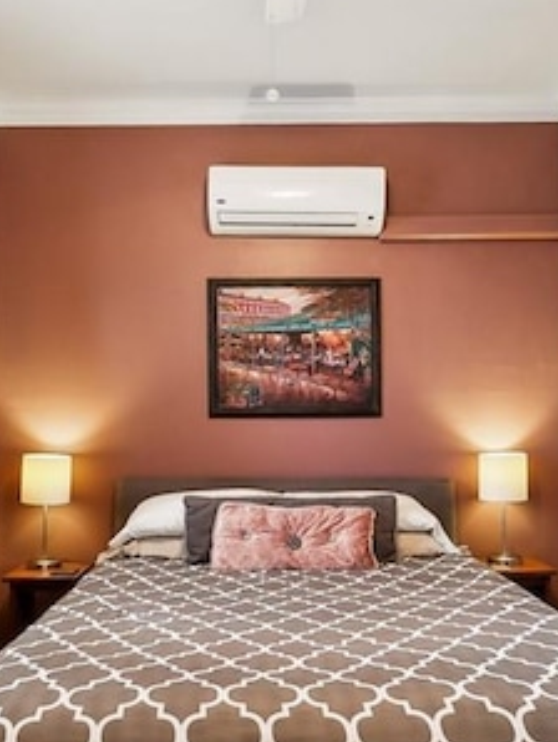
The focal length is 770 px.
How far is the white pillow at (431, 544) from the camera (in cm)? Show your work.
Endpoints: (397, 555), (459, 548)
Actual span ≈ 25.2 cm
Span in pixels = √((459 − 397)² + (555 − 548)²) = 62 px
Distance = focal length × actual span / span in pixels = 770 × 25.2 / 62 = 313.0 cm
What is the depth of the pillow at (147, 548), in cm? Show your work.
Endpoints: (101, 553), (186, 550)
Actual span ≈ 34.7 cm
Span in pixels = √((186 − 101)² + (553 − 550)²) = 85 px
Distance = focal length × actual span / span in pixels = 770 × 34.7 / 85 = 314.3 cm
